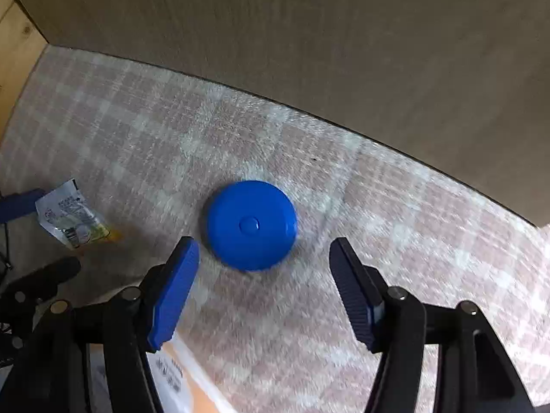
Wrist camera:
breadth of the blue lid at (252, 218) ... 5 centimeters.
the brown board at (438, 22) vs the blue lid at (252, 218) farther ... The blue lid.
